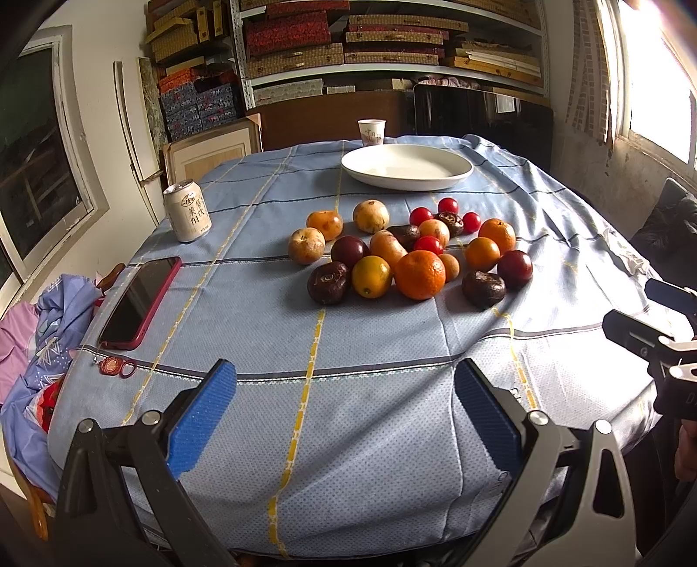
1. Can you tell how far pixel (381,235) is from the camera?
Approximately 25.7 centimetres.
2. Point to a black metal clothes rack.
Can't see any black metal clothes rack.
